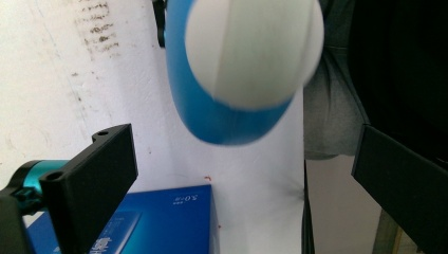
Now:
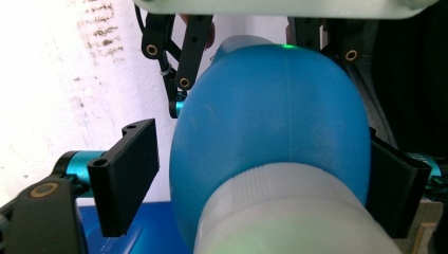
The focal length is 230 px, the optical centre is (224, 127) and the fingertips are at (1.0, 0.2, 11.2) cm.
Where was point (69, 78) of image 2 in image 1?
[66, 74]
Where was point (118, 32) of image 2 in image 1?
[114, 29]
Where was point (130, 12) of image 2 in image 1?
[125, 9]
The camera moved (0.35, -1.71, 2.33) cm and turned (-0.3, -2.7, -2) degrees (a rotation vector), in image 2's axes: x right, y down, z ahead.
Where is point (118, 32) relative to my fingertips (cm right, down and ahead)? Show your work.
Match in image 1: (114, 29)
Lens distortion: small
Corrected for the turn = (114, 29) rotated by (0.3, 2.7, 2) degrees = (130, 26)
Disparity in x = 130 - 118 = 12 px
Pixels from centre = 130 - 224 = -94 px
Depth = (focal length * move right - pixels from centre * move ahead) / disparity = (230 * 0.35 - (-94) * 2.33) / 12 = (80.5 - (-219.02)) / 12 = 299.52 / 12 = 25.0 cm
Right of the camera = (x - centre x) * depth / focal length = (118 - 224) * 25.0 / 230 = -11.5 cm
Down from the camera = (y - centre y) * depth / focal length = (32 - 127) * 25.0 / 230 = -10.3 cm
Offset = (right, down, depth) - fingertips = (-11.5, -10.3, 25.0) - (1.0, 0.2, 11.2) = (-12.5, -10.5, 13.8) cm
Between the fingers? no
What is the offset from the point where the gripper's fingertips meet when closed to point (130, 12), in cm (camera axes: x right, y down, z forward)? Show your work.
Match in image 1: (125, 9)
Lens distortion: small
Corrected for the turn = (125, 9) rotated by (0.3, 2.7, 2) degrees = (141, 7)
Disparity in x = 141 - 130 = 11 px
Pixels from centre = 141 - 224 = -83 px
Depth = (focal length * move right - pixels from centre * move ahead) / disparity = (230 * 0.35 - (-83) * 2.33) / 11 = (80.5 - (-193.39)) / 11 = 273.89 / 11 = 24.9 cm
Right of the camera = (x - centre x) * depth / focal length = (130 - 224) * 24.9 / 230 = -10.2 cm
Down from the camera = (y - centre y) * depth / focal length = (12 - 127) * 24.9 / 230 = -12.4 cm
Offset = (right, down, depth) - fingertips = (-10.2, -12.4, 24.9) - (1.0, 0.2, 11.2) = (-11.2, -12.6, 13.7) cm
Between the fingers? no
